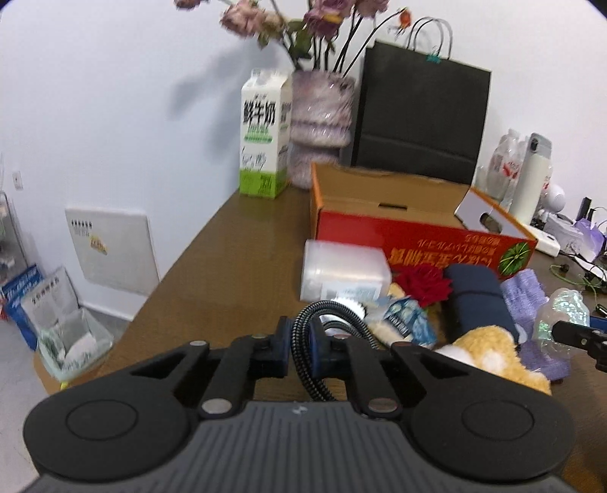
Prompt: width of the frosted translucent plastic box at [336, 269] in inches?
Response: 3.3 inches

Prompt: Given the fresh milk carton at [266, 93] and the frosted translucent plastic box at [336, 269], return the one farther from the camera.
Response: the fresh milk carton

